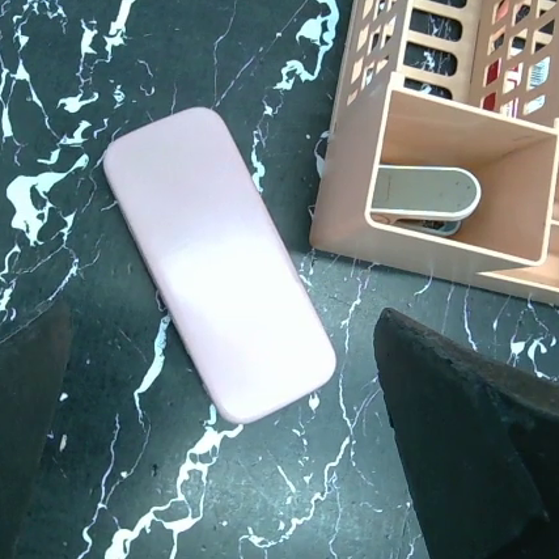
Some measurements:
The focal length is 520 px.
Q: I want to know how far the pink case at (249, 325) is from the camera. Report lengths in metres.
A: 0.261 m, roughly.
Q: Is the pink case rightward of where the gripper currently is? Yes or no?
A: yes
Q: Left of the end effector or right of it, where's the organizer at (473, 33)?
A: Hmm, right.
